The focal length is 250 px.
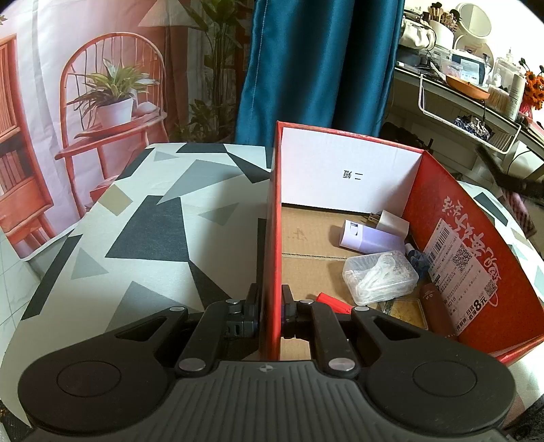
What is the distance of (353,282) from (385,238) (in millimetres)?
92

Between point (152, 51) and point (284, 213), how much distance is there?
0.816 m

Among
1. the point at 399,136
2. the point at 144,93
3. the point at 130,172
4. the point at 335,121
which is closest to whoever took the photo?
the point at 130,172

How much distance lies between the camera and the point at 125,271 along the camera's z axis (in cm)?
26.6

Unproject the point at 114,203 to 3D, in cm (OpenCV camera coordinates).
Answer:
(-24.7, -4.2, 36.0)

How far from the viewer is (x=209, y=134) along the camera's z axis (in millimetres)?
1132

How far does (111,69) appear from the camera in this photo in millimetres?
597

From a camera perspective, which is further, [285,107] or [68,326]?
[285,107]

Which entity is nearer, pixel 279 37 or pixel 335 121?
pixel 279 37

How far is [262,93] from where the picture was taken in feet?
1.605

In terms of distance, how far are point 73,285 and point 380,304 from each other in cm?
36.2

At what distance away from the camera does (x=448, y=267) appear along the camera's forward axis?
0.794 ft

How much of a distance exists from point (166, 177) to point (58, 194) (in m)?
0.560

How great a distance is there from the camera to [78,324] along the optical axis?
8.02 inches

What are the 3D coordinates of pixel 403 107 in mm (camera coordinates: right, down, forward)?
(694, -619, 1049)

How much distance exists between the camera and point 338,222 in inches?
14.21

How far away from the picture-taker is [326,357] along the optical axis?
61 millimetres

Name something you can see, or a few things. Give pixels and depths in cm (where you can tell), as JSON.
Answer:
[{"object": "small white block", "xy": [393, 223], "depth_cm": 33.7}, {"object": "small gold-coloured tray", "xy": [406, 311], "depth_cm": 25.0}, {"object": "box", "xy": [272, 238]}, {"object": "brown bottle", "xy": [434, 306], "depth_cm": 23.9}, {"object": "blue curtain", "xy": [320, 65], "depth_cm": 42.9}, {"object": "table", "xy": [153, 221], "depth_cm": 33.8}]
